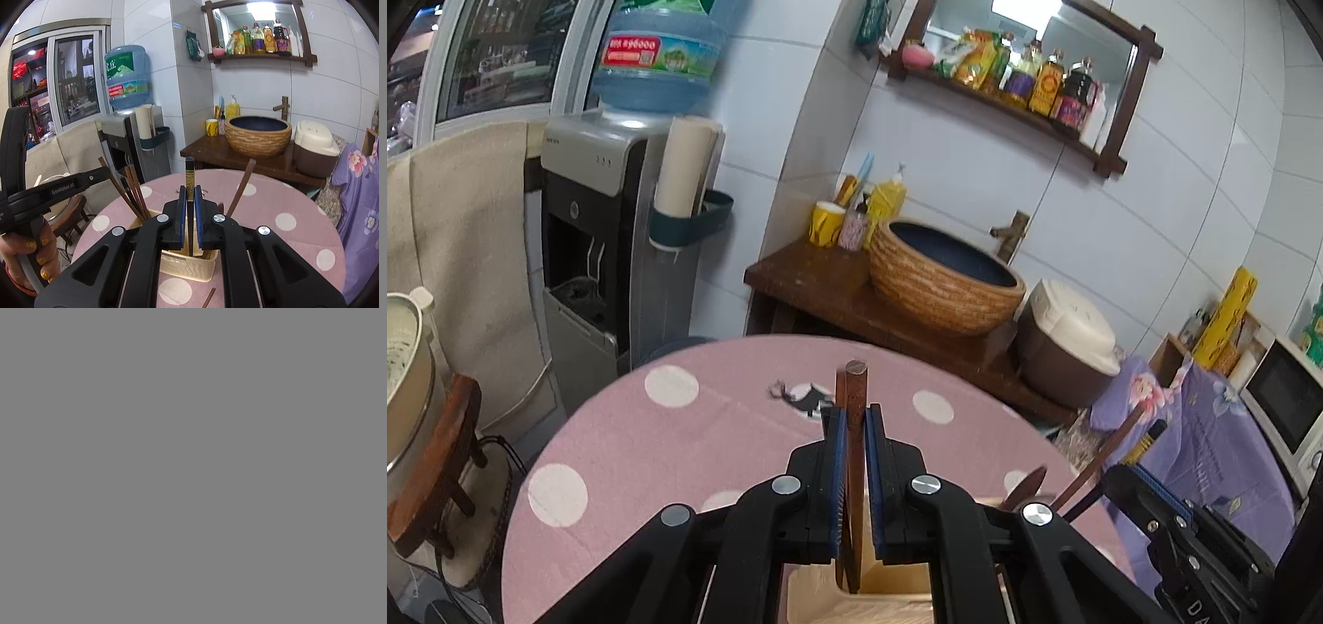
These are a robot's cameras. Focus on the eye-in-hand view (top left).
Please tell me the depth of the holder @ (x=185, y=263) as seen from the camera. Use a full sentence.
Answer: From the viewpoint of this photo, the holder @ (x=185, y=263) is 6.7 in away.
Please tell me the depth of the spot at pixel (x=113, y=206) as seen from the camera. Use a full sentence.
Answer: From the viewpoint of this photo, the spot at pixel (x=113, y=206) is 17.8 in away.
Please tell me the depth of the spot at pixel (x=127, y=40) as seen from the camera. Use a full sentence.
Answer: From the viewpoint of this photo, the spot at pixel (x=127, y=40) is 31.0 in away.
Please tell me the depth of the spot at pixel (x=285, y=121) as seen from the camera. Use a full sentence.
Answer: From the viewpoint of this photo, the spot at pixel (x=285, y=121) is 29.9 in away.
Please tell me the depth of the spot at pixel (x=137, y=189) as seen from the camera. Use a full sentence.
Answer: From the viewpoint of this photo, the spot at pixel (x=137, y=189) is 9.0 in away.
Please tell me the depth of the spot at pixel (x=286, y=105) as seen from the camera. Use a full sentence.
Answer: From the viewpoint of this photo, the spot at pixel (x=286, y=105) is 28.1 in away.
